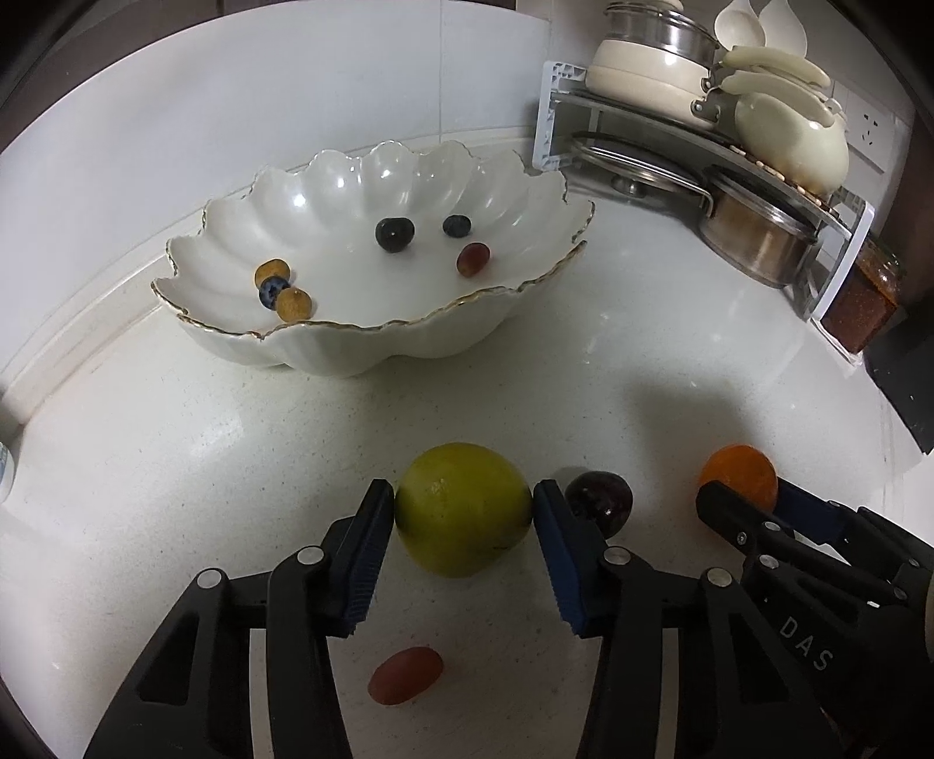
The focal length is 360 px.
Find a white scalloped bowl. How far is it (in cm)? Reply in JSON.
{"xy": [380, 304], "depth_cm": 22.0}
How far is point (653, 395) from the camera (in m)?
0.19
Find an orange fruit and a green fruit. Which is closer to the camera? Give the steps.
Orange fruit: at (741, 467), depth ≈ 12.3 cm
Green fruit: at (462, 499), depth ≈ 10.3 cm
Comparison: 10.3 < 12.3
Closer to the camera: green fruit
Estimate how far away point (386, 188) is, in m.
0.29
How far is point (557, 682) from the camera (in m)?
0.10
